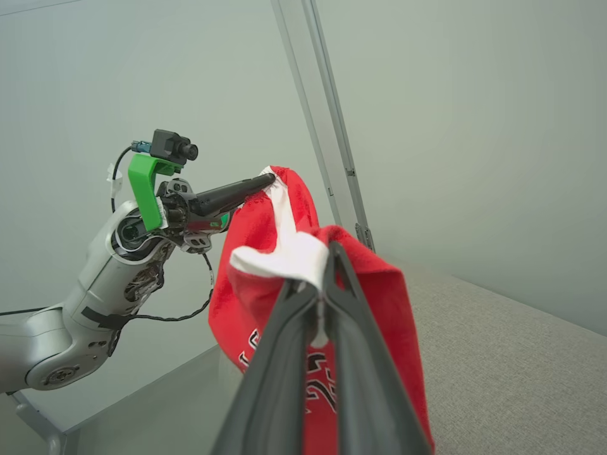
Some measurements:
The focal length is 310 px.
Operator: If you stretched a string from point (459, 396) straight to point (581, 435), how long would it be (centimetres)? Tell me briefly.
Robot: Around 11.7 centimeters.
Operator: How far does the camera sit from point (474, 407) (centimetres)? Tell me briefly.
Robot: I'd say 35.1 centimeters.
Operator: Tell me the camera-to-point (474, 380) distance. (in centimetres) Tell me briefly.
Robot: Around 37.9 centimeters.
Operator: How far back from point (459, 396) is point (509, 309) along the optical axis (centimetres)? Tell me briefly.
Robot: By about 8.9 centimeters.
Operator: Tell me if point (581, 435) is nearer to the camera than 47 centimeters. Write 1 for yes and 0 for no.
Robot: 1
